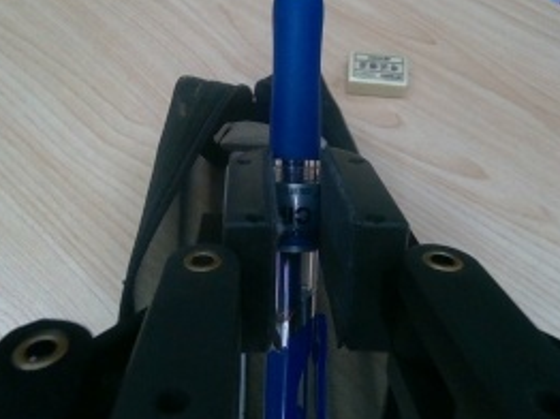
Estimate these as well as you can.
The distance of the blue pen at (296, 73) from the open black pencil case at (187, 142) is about 76 millimetres.
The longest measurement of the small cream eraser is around 32 millimetres.
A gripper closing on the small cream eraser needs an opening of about 23 millimetres.
